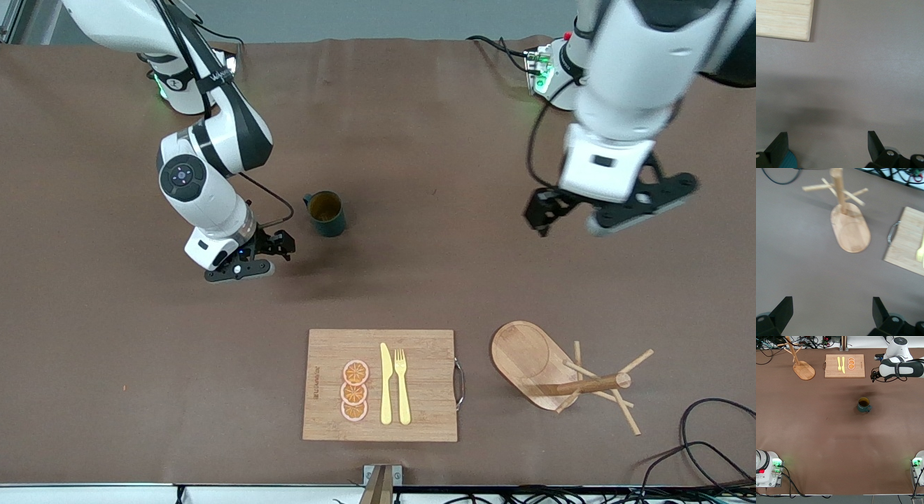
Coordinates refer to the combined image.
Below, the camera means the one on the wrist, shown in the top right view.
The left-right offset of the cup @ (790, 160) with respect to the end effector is 8 centimetres to the left.
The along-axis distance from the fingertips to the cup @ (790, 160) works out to 10 centimetres.
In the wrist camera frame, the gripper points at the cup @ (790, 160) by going down.
